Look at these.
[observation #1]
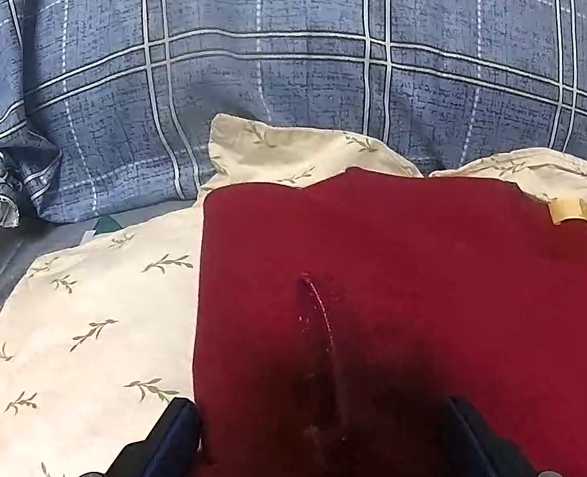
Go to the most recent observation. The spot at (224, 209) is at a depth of 0.177 m.
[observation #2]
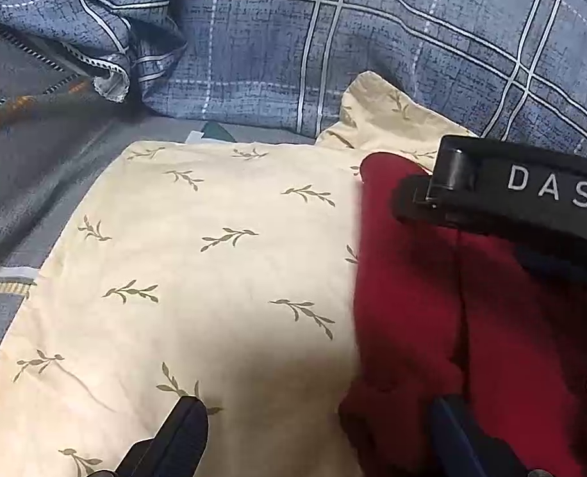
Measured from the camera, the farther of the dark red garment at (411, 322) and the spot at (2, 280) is the spot at (2, 280).
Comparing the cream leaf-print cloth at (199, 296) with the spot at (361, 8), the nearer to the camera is the cream leaf-print cloth at (199, 296).
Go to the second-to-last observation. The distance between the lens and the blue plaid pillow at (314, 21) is 0.240 m.
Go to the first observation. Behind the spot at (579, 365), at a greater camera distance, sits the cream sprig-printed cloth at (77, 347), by 0.043 m.
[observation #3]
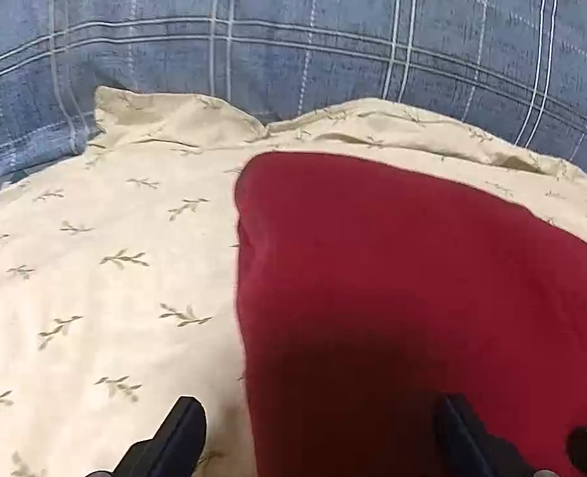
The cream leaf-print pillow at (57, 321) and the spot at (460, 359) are 0.185 m apart.
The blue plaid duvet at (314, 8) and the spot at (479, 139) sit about 0.191 m from each other.
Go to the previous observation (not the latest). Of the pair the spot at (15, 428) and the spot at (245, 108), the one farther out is the spot at (245, 108).
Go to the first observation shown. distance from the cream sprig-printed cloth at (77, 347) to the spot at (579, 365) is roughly 0.219 m
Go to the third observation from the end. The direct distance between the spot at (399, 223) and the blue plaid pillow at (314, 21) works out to 0.158 m.
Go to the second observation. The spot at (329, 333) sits 0.154 m from the camera.
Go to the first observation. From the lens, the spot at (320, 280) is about 0.140 m away.
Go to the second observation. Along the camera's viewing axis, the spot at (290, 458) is 0.117 m out.
